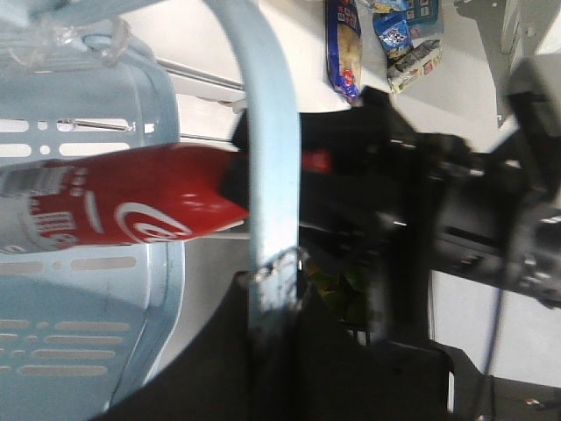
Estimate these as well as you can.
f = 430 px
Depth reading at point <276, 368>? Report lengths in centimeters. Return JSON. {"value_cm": 8.7}
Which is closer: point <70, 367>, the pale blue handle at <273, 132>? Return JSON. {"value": "pale blue handle at <273, 132>"}
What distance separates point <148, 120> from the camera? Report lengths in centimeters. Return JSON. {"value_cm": 28.1}
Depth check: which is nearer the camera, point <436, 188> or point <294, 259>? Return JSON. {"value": "point <294, 259>"}
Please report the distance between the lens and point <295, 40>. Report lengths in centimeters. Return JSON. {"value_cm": 64.5}
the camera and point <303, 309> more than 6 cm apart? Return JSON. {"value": true}
